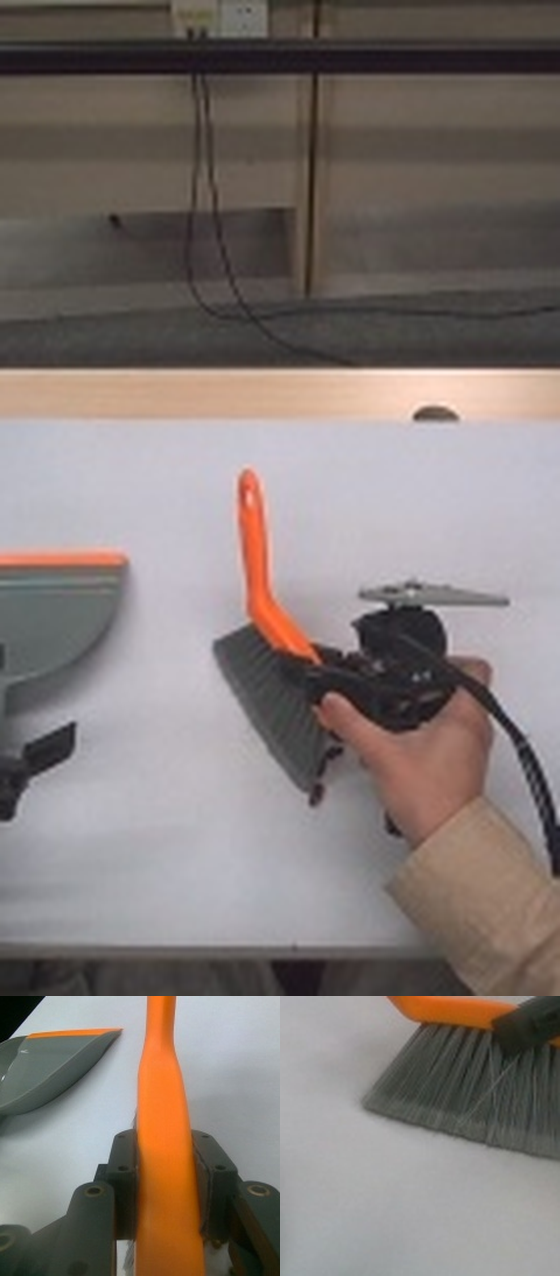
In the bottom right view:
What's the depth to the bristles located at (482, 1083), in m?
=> about 0.259 meters
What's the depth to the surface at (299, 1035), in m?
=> about 0.315 meters
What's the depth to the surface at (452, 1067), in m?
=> about 0.258 meters
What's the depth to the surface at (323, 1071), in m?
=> about 0.285 meters
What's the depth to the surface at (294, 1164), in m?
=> about 0.217 meters
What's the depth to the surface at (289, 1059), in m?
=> about 0.288 meters
